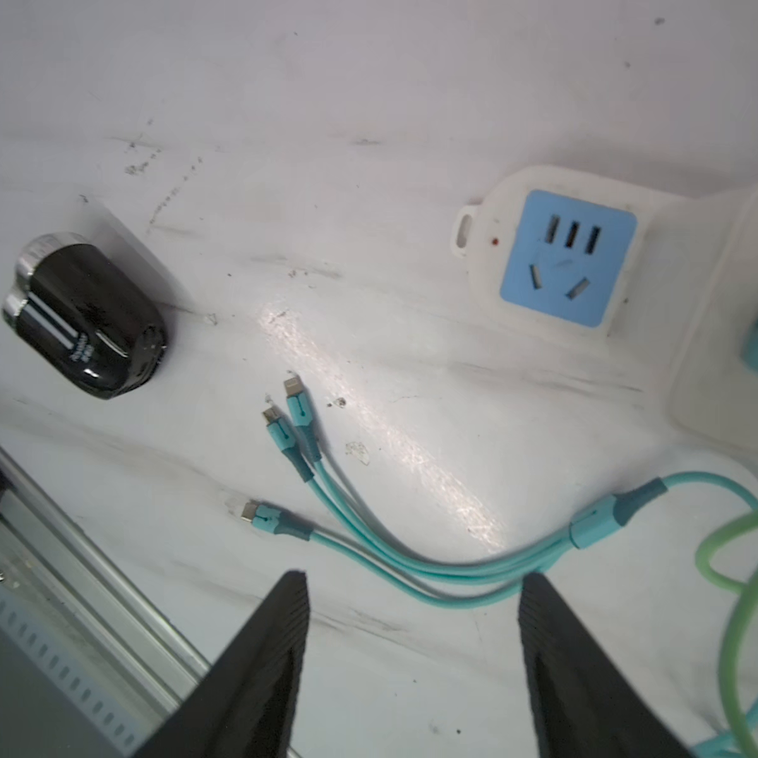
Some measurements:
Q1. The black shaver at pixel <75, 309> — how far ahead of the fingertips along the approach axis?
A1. Roughly 11.3 cm.

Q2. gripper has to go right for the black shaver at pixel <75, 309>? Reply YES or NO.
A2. NO.

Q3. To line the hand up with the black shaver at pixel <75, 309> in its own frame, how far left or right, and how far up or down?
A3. Left 15.0 cm; up 2.4 cm.

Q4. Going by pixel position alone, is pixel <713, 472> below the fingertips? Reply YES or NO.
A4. NO.

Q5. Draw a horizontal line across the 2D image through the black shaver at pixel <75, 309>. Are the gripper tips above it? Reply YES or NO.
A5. NO.

